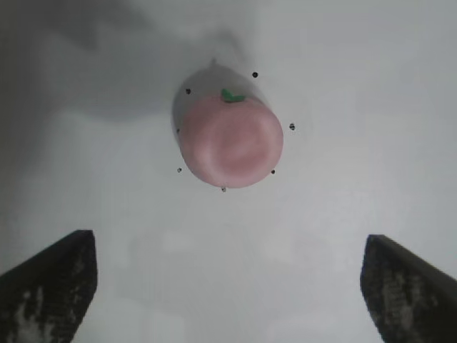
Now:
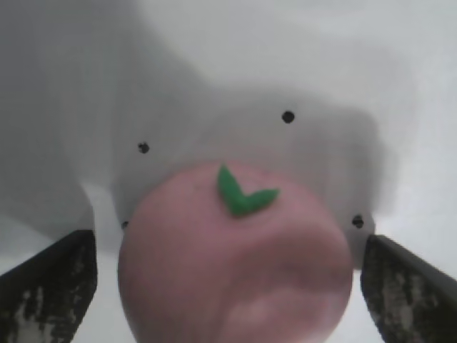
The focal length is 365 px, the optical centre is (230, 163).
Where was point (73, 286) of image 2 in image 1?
on the gripper
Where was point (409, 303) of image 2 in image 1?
on the gripper
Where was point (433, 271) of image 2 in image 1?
on the gripper
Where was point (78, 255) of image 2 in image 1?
on the gripper
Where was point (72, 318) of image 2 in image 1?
on the gripper
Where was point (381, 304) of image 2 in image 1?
on the gripper
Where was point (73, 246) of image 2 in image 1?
on the gripper
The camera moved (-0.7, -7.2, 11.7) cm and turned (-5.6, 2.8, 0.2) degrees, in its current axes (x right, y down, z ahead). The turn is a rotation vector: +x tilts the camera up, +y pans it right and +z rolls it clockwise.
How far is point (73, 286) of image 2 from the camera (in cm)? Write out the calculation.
In image 1: it moves with the camera, so can't triangulate
Estimated depth ≈ 10.4 cm
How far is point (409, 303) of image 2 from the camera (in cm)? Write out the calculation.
In image 1: it moves with the camera, so can't triangulate
Estimated depth ≈ 9.5 cm
